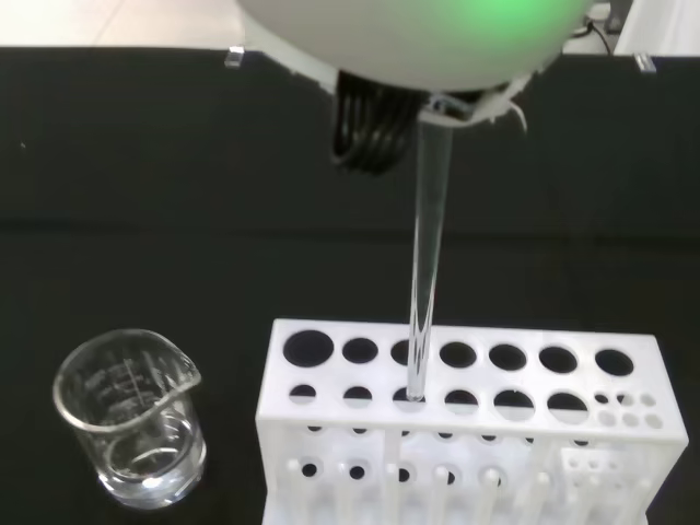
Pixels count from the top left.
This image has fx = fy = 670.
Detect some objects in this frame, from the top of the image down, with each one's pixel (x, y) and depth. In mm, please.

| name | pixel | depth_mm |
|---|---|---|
| glass beaker | [124, 394] | 420 |
| white test tube rack | [511, 427] | 353 |

